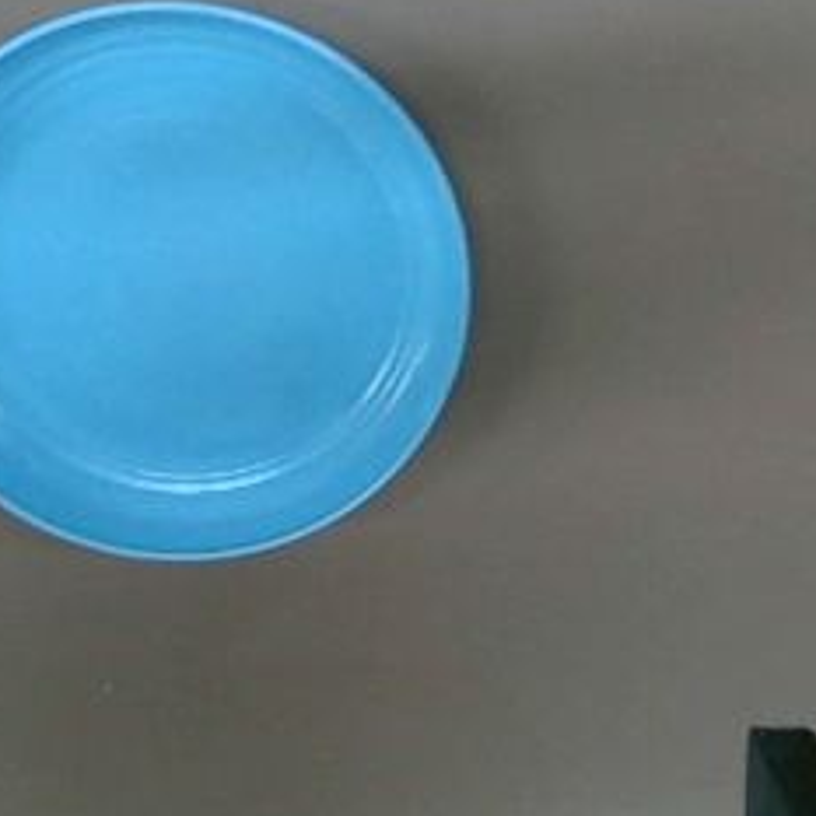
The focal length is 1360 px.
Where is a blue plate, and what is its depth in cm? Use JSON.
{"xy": [180, 264], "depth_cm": 47.2}
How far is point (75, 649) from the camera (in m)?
0.516
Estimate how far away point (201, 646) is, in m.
0.519
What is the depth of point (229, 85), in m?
0.455
